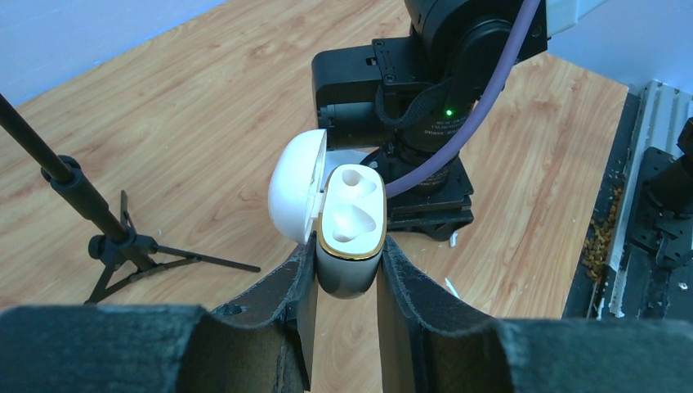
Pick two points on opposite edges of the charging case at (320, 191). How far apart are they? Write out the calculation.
True size ≈ 4.9 cm
Edges: (286, 147), (377, 266)
Apparent size = √((377 − 286)² + (266 − 147)²) = 150 px
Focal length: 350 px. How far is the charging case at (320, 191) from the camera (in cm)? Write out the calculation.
Depth = focal length × true size ÷ apparent size = 350 × 4.9 ÷ 150 = 11.4 cm
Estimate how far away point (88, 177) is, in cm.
41.5
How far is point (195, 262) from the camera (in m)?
0.370
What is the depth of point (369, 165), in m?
0.338
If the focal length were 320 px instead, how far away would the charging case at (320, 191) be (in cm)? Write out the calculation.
Depth = focal length × true size ÷ apparent size = 320 × 4.9 ÷ 150 = 10.5 cm
